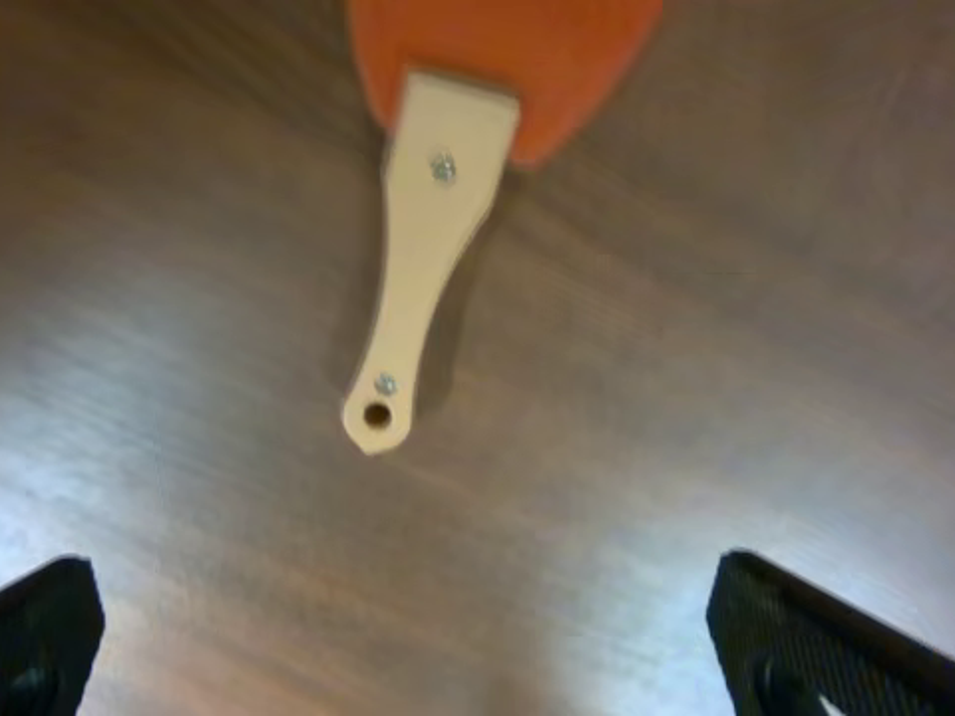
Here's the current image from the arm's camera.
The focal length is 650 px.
Is the closest approach of the TCP's axis to the orange scraper within 0.05 m?
Options: Yes | No
Answer: No
Vertically, in the tool's frame, how far is it from the tool tip's line to the wooden handle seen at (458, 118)?
Options: down: 0.05 m | up: 0.05 m
Answer: up: 0.05 m
the depth at the wooden handle?
Options: 0.11 m | 0.19 m
Answer: 0.19 m
Which way is the wooden handle, left or right of the gripper jaws?
Options: right | left
Answer: right
